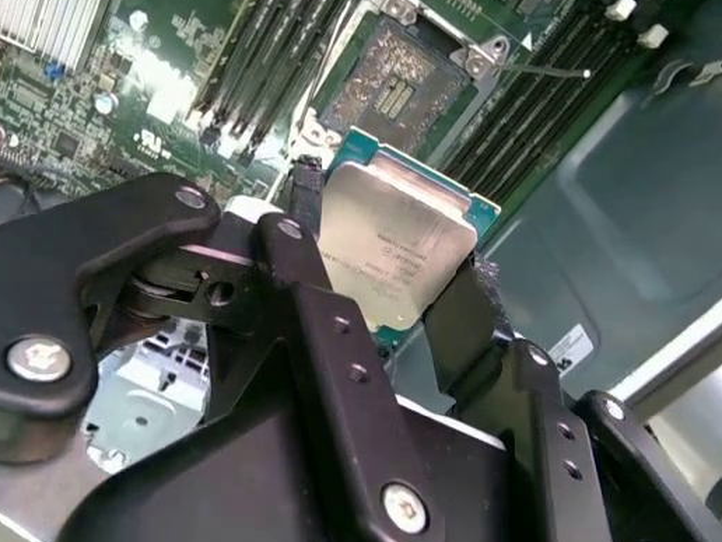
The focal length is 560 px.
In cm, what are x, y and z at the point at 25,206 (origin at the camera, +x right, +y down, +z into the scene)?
(-18.6, -3.6, 29.9)

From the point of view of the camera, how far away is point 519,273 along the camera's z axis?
0.908ft

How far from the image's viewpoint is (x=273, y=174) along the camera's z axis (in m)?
0.296

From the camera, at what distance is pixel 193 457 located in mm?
61

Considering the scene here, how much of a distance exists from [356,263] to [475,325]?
0.115 ft

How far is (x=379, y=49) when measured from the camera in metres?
0.262

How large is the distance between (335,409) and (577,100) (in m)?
0.253

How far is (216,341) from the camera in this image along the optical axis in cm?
10.6

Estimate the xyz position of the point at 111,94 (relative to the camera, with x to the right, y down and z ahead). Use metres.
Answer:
(-0.125, -0.088, 0.274)

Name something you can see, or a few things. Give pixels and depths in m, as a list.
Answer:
- cpu (389, 240): 0.146 m

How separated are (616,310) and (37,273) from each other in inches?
7.64

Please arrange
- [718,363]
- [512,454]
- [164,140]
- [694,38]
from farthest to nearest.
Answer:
[164,140]
[694,38]
[718,363]
[512,454]

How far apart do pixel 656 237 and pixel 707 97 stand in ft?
0.213

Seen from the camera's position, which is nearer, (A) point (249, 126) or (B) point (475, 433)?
(B) point (475, 433)

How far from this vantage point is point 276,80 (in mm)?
268

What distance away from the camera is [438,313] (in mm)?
153

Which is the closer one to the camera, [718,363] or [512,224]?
[718,363]

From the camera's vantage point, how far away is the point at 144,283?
98mm
